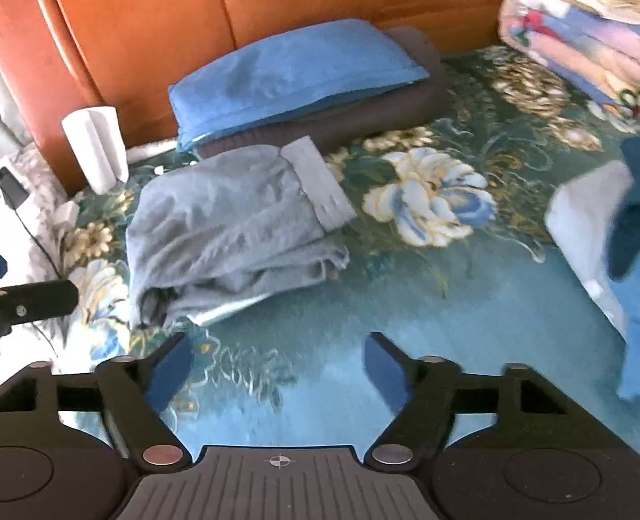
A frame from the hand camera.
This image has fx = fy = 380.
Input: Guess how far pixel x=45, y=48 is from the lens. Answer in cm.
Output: 47.5
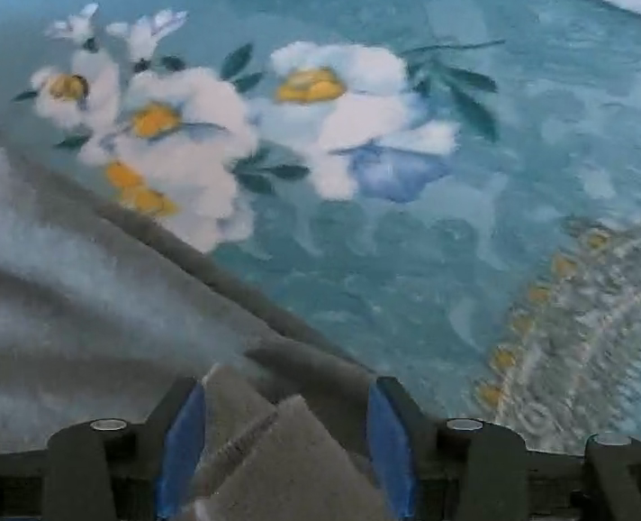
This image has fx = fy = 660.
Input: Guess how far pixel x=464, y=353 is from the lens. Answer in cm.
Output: 23.9
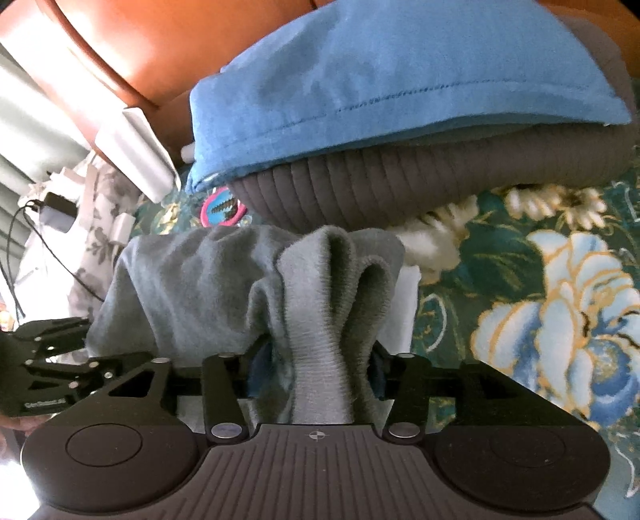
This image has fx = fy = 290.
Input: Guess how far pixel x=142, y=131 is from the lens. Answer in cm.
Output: 33.6
